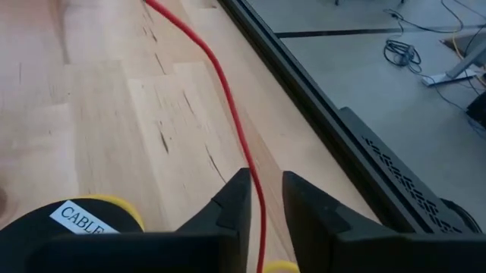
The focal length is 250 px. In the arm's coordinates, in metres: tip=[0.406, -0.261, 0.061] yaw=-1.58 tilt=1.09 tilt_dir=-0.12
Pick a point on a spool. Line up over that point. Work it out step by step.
Spool: pixel (72, 220)
Going straight down, the gripper lands at: (240, 229)
Gap right in the picture ≈ -0.082 m
Gap up in the picture ≈ -0.015 m (measured parallel to the ground, though from here the point appears above the landing spot)
Picture right, in the arm's axes = (cos(yaw), sin(yaw)) = (cos(-1.58), sin(-1.58)) = (-0.009, -1.000)
Picture up, in the arm's axes = (-sin(yaw), cos(yaw)) = (1.000, -0.009)
Move = gap right * picture right + gap up * picture up = -0.082 * (-0.009, -1.000) + (-0.015) * (1.000, -0.009) = (-0.014, 0.082) m
Target = tip + move = (0.406, -0.261) + (-0.014, 0.082) = (0.392, -0.179) m
Distance to move = sqrt((-0.014)^2 + 0.082^2) = 0.083 m
Already lined up (within 0.02 m)? 0.083 >= 0.02, so no
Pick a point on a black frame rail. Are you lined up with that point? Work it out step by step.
Black frame rail: pixel (319, 114)
Going straight down, the gripper lands at: (240, 229)
Gap right in the picture ≈ 0.063 m
Gap up in the picture ≈ 0.098 m
Picture right, in the arm's axes = (cos(yaw), sin(yaw)) = (cos(-1.58), sin(-1.58)) = (-0.009, -1.000)
Picture up, in the arm's axes = (-sin(yaw), cos(yaw)) = (1.000, -0.009)
Move = gap right * picture right + gap up * picture up = 0.063 * (-0.009, -1.000) + 0.098 * (1.000, -0.009) = (0.097, -0.064) m
Target = tip + move = (0.406, -0.261) + (0.097, -0.064) = (0.503, -0.325) m
Distance to move = sqrt(0.097^2 + (-0.064)^2) = 0.116 m
Lined up (within 0.02 m)? 0.116 >= 0.02, so no
